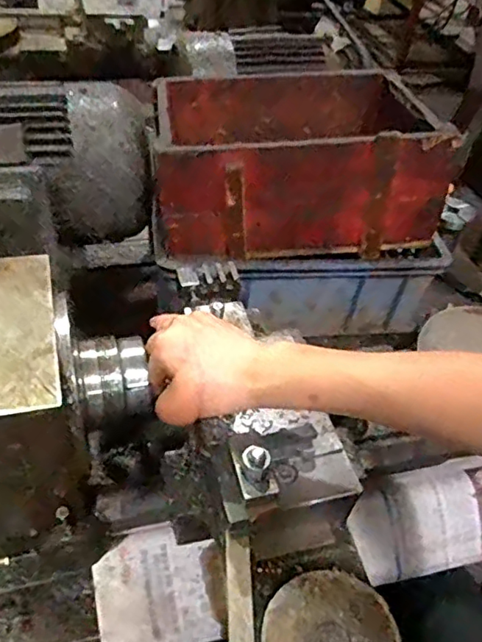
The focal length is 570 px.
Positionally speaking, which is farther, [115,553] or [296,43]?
[296,43]

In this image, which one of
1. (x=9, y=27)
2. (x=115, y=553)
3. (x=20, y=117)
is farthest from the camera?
(x=9, y=27)

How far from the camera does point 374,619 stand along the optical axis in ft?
1.348

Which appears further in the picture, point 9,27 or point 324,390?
point 9,27

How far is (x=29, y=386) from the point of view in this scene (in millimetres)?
372

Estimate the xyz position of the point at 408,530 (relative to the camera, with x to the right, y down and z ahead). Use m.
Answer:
(0.190, 0.237, 0.632)

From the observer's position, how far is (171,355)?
1.354ft

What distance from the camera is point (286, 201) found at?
27.97 inches

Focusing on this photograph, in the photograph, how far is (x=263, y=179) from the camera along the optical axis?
2.271 ft

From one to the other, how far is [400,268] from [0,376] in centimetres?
55.9

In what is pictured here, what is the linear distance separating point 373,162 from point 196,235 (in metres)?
0.228

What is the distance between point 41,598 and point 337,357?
1.328 ft

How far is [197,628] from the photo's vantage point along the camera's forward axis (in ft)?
1.853

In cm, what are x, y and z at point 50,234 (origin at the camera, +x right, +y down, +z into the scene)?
(-21.5, -9.7, 63.9)

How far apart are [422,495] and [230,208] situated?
0.404 metres

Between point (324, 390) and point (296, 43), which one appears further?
point (296, 43)

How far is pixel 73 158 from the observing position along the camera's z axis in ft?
2.165

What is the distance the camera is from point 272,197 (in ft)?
2.325

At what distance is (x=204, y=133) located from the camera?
85.5 centimetres

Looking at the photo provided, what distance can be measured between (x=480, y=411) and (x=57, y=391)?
0.276m

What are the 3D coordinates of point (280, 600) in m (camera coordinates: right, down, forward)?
(0.030, 0.208, 0.413)

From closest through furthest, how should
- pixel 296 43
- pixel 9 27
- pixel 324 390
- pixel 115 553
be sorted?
pixel 324 390, pixel 115 553, pixel 296 43, pixel 9 27

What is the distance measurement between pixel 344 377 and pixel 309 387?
0.97 inches
